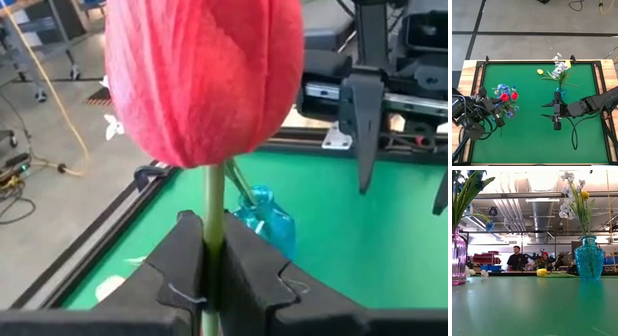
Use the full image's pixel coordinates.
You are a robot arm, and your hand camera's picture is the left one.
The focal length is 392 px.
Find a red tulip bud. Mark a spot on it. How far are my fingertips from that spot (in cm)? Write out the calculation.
Where the fingertips would meet: pixel (206, 229), depth ≈ 11.0 cm
Red tulip bud: pixel (202, 49), depth ≈ 7.4 cm
Forward = object depth − fingertip depth = 7.4 − 11.0 = -3.6 cm
Right of the fingertips ≈ -0.4 cm
Down from the fingertips ≈ -4.0 cm
Total distance = √(forward² + right² + down²) = √((-3.6)² + (-0.4)² + (-4.0)²) = 5.4 cm
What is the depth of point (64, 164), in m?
2.909
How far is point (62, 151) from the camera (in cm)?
313.8
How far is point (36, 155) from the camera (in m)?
3.198
